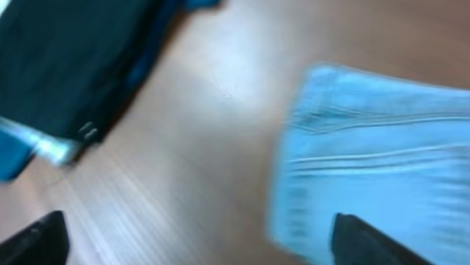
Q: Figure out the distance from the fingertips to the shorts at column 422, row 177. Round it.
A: 23 centimeters
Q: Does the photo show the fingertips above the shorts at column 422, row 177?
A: no
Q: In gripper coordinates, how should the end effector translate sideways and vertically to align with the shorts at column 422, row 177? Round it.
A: 16 centimeters right, 9 centimeters down
